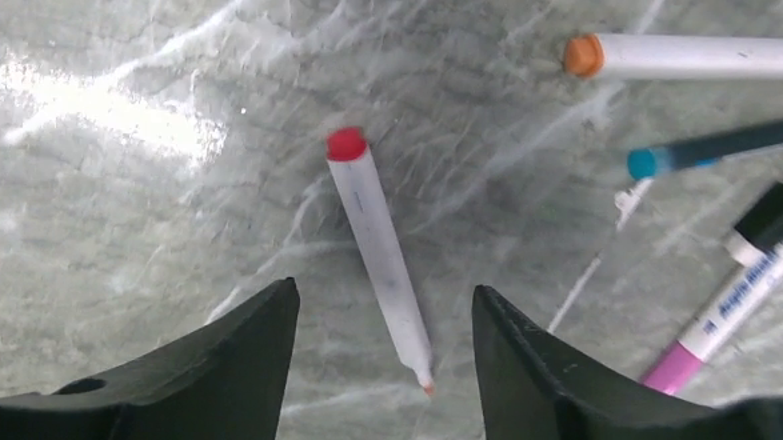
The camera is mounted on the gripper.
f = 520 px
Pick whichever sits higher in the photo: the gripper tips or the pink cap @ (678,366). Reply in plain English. The gripper tips are higher in the photo.
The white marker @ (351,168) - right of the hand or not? nope
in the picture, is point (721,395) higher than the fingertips Nope.
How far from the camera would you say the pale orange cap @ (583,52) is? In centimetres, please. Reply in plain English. In camera coordinates, the pale orange cap @ (583,52) has a depth of 14.9 cm.
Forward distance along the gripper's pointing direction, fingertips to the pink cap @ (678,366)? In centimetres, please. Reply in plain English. In the pointing direction, the distance still to close between the jaws and the pink cap @ (678,366) is 1.6 cm.
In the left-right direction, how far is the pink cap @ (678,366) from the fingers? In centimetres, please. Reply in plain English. With respect to the gripper tips, the lateral displacement of the pink cap @ (678,366) is 12.1 cm to the right.
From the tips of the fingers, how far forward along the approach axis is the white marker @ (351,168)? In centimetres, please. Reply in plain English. Measured along the approach axis, the fingertips are short of the white marker @ (351,168) by 3.8 cm.
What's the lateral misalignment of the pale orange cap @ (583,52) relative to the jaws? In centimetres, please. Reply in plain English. Measured sideways from the fingers, the position of the pale orange cap @ (583,52) is 5.6 cm to the right.
